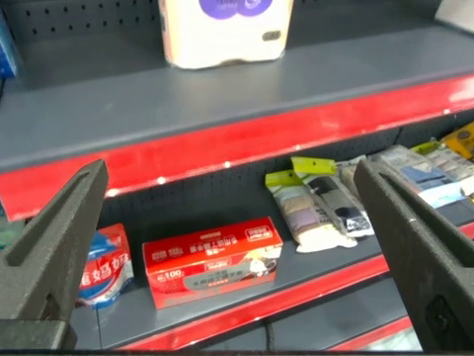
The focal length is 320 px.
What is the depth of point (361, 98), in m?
0.339
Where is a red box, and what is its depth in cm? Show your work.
Location: (203, 263)
Edges: (147, 276), (281, 248)
Size in pixels = sqrt((281 - 147)^2 + (276 - 248)^2) = 137 px
True size ≈ 23.0 cm
Distance = focal length * true size / size in pixels = 320 * 23.0 / 137 = 53.7 cm
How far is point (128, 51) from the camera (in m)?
0.437
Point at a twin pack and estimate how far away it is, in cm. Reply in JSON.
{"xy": [107, 276], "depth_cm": 55.3}
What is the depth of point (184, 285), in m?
0.553
